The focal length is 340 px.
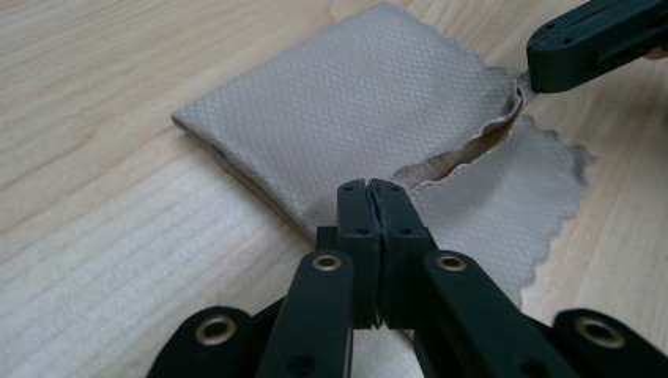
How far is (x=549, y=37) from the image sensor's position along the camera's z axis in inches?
5.09

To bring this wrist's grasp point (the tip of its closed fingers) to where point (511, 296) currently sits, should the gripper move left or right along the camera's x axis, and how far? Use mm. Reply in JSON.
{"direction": "right", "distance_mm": 50}

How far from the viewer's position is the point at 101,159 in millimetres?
123

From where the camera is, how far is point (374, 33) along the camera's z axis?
0.16 m

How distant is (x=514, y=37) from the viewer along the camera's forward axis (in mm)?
207

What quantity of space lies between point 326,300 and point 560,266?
120 mm

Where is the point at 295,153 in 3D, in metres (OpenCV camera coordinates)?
(-0.013, -0.012, 0.111)

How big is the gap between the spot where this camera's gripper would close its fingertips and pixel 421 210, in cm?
2.4

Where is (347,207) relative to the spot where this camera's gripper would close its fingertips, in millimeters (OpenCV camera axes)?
(-6, -3, -25)

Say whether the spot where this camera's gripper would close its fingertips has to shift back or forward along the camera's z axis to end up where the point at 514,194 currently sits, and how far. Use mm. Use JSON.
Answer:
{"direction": "forward", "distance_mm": 35}

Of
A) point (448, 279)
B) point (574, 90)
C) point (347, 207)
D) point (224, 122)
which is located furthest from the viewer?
point (574, 90)

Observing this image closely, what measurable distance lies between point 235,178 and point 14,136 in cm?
7.9

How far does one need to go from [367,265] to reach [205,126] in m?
0.07

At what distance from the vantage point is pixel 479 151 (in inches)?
5.45

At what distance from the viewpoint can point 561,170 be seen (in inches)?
6.27

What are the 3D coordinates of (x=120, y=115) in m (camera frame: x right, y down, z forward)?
(-0.084, -0.029, 0.133)

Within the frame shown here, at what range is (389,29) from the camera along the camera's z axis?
0.548ft

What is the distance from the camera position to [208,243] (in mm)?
116

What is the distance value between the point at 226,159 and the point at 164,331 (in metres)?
0.06

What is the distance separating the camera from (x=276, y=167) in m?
0.11

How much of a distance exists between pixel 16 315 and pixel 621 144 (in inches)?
10.29

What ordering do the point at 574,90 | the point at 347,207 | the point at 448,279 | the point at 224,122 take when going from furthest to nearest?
the point at 574,90
the point at 224,122
the point at 347,207
the point at 448,279

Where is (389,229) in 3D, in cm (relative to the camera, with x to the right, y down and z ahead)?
(1.3, 0.9, 7.8)

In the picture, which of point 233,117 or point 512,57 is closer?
point 233,117

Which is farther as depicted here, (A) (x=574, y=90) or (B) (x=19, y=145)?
(A) (x=574, y=90)

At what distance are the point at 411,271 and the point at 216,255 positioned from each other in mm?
69

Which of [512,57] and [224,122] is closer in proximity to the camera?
[224,122]
